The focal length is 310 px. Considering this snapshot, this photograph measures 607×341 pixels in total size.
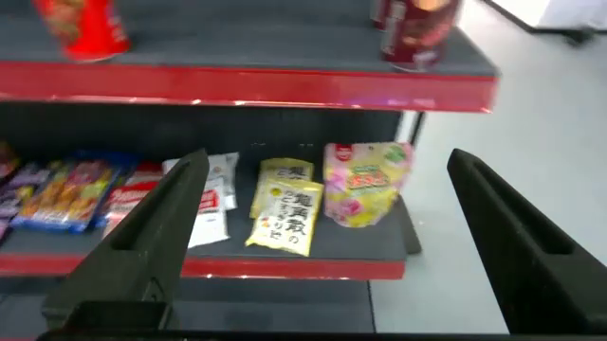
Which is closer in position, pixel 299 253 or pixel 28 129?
pixel 299 253

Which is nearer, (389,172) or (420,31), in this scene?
(420,31)

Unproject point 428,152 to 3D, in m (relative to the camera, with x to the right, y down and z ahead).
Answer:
(0.663, -0.096, 1.677)

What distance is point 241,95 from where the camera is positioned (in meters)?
0.343

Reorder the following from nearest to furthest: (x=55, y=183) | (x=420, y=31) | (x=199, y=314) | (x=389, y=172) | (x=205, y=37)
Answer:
(x=420, y=31), (x=205, y=37), (x=389, y=172), (x=55, y=183), (x=199, y=314)

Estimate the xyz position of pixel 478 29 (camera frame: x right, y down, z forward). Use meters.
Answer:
(1.488, -1.211, 2.671)

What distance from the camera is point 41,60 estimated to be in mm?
339

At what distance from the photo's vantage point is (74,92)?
347 millimetres

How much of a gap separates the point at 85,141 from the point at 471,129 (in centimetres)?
184.2

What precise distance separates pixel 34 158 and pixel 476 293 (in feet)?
4.867

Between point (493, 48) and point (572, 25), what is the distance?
863 millimetres

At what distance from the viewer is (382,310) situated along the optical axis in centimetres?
109.9

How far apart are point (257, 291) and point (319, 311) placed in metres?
0.204

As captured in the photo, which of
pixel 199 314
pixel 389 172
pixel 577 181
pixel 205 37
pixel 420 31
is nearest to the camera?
pixel 420 31

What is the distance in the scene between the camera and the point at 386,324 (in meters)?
1.066

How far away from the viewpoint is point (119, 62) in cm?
33.4

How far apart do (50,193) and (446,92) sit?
832 millimetres

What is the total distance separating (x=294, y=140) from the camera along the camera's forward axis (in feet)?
2.607

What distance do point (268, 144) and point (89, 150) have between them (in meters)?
0.477

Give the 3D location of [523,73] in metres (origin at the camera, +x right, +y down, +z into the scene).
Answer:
(1.540, -0.690, 2.204)

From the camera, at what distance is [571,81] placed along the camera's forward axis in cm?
214.3

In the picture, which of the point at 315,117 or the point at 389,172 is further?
the point at 315,117

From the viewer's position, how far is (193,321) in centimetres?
94.0
